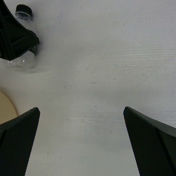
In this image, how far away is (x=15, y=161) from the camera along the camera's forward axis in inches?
3.77

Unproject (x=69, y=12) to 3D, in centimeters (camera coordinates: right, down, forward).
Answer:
(-3.7, -14.9, 28.6)

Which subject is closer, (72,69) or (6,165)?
(6,165)

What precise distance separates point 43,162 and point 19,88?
182 millimetres

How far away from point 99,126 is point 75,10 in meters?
0.230

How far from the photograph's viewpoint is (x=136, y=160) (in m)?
0.118

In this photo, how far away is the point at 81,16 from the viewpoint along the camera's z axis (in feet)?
0.910

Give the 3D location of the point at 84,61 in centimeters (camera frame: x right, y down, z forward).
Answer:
(-0.7, -5.1, 28.0)

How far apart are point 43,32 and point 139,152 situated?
295 millimetres

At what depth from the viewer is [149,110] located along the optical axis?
0.800 feet

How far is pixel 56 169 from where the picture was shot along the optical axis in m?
0.314

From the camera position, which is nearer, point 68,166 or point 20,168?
point 20,168

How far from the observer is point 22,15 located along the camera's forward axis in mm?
280

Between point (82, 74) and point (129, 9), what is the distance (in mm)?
139

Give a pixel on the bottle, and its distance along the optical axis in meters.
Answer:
(21, 63), 0.304 meters

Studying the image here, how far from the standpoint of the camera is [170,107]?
0.765ft

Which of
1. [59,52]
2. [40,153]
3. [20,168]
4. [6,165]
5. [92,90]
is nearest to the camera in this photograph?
[6,165]

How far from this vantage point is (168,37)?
0.755 ft
